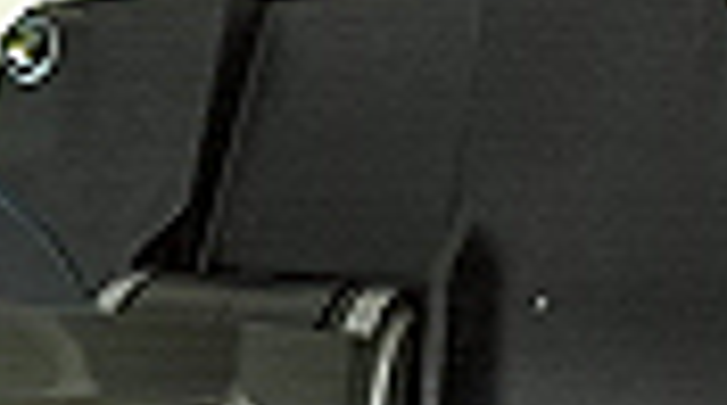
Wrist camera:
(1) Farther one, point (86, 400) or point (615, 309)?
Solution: point (615, 309)
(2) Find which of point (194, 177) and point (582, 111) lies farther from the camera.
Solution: point (194, 177)
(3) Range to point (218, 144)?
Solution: 54.1 centimetres
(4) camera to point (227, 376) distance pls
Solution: 27.2 centimetres
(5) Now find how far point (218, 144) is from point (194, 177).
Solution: 3.5 centimetres
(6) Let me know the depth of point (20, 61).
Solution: 59.7 centimetres
